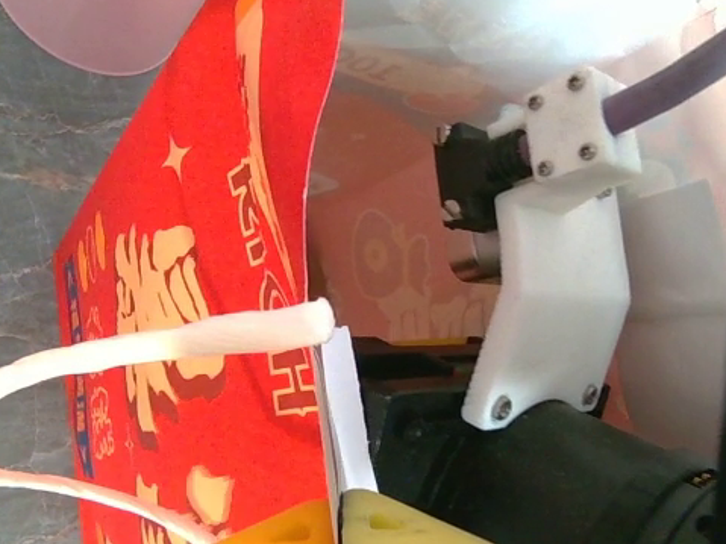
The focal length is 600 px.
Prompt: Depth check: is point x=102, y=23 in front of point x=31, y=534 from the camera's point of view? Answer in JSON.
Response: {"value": false}

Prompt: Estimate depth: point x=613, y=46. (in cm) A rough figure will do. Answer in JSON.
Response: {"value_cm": 16}

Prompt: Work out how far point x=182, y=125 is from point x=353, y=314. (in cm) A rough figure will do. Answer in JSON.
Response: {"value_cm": 16}

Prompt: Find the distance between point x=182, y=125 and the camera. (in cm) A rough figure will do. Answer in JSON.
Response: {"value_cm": 13}

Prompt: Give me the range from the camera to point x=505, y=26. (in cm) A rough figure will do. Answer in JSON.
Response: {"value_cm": 15}

